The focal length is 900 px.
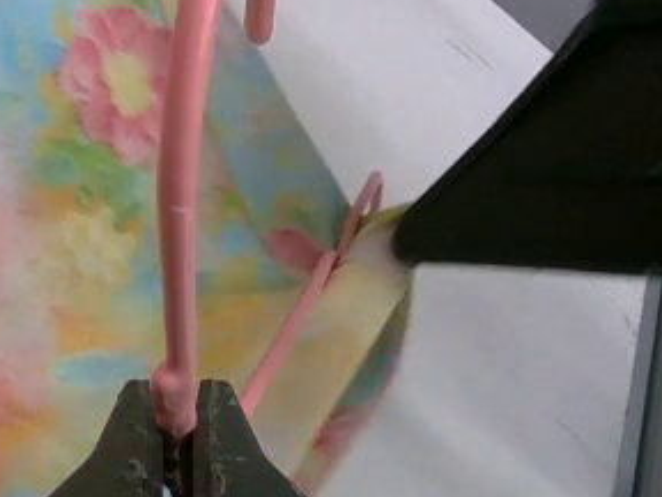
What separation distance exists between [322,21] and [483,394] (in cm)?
18.1

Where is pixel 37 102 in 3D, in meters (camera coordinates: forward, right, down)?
(0.235, -0.079, -0.040)

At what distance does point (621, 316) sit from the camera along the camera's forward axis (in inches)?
16.64

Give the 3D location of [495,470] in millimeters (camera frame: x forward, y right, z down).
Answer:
(323, 57, 78)

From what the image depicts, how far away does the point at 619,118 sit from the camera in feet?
0.692

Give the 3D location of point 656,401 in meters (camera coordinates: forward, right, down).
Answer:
(0.402, 0.136, 0.065)

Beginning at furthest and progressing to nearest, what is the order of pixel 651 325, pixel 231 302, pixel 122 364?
1. pixel 651 325
2. pixel 231 302
3. pixel 122 364

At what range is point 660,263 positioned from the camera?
20.7cm

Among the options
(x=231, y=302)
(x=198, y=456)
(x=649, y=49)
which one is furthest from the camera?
(x=231, y=302)

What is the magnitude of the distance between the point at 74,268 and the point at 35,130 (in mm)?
38

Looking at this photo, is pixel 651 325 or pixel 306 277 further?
pixel 651 325

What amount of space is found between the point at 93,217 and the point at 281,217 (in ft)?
0.218

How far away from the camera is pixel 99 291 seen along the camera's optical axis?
0.241 metres

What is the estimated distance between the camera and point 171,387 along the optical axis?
122 millimetres

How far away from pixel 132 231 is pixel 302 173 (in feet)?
0.208

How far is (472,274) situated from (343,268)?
4.34 inches

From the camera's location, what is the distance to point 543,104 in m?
0.221

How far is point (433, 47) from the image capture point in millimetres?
454

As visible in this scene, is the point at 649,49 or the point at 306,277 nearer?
the point at 649,49

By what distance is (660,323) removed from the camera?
437 millimetres

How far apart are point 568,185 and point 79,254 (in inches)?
4.92

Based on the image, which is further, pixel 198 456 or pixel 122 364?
pixel 122 364

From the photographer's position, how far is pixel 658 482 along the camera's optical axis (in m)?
0.372
